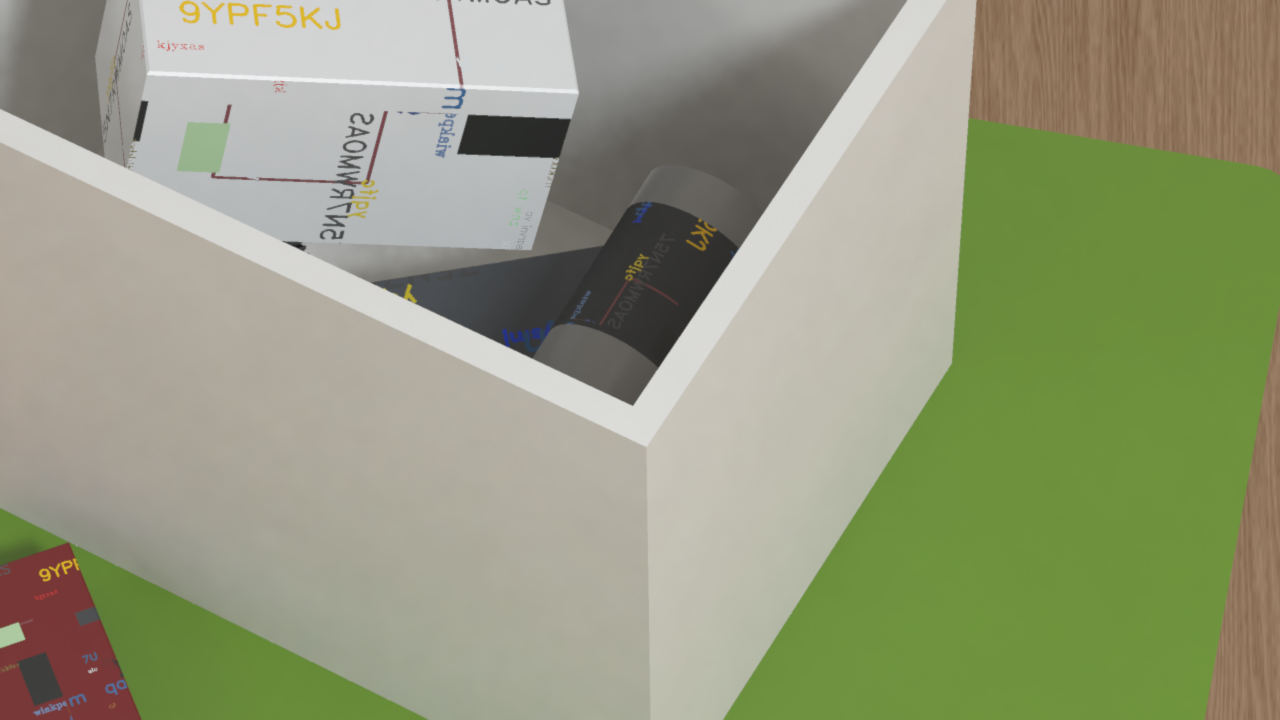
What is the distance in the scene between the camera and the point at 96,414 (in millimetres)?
1712

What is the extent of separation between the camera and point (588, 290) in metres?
1.701

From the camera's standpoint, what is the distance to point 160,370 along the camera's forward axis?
5.471 ft

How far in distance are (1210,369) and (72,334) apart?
1.271 feet

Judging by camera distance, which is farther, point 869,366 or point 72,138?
point 72,138

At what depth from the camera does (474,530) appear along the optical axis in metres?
1.641

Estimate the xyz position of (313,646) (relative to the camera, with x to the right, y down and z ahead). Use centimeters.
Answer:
(-10.3, 9.1, 175.8)

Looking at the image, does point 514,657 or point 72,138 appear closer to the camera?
point 514,657

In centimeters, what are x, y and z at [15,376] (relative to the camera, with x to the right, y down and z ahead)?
(-19.3, 0.5, 172.1)

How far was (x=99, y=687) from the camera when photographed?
1728 millimetres

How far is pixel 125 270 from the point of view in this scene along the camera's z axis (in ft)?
5.348

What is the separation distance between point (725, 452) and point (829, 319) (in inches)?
2.58

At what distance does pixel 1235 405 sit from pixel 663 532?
0.289 meters

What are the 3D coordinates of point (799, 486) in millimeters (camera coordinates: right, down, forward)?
(49, 39, 1718)

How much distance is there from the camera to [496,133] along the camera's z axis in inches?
65.93

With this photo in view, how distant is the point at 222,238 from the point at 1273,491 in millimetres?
1363

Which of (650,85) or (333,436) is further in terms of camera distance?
(650,85)

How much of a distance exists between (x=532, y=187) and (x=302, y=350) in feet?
0.388

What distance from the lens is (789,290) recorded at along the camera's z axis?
161.4 cm

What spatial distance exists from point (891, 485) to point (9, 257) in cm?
31.2

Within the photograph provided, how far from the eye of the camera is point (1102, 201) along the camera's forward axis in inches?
73.38
